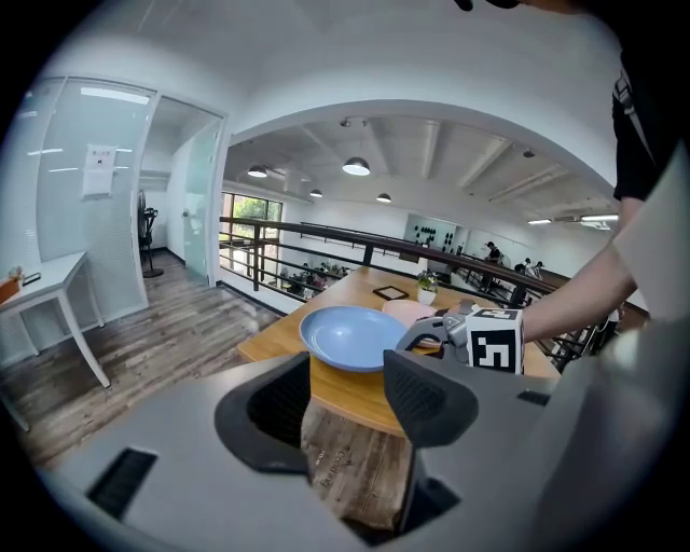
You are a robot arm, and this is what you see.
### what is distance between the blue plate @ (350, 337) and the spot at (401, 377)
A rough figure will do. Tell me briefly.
It comes to 0.29 m.

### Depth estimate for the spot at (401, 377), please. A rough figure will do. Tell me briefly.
The spot at (401, 377) sits about 0.07 m away.

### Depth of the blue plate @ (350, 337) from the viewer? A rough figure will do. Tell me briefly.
Somewhere near 0.35 m.

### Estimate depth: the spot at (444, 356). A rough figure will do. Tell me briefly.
Its depth is about 0.20 m.

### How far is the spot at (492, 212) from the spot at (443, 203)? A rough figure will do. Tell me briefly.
roughly 1.88 m

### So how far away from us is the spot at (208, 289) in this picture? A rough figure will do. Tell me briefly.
1.85 m, roughly.

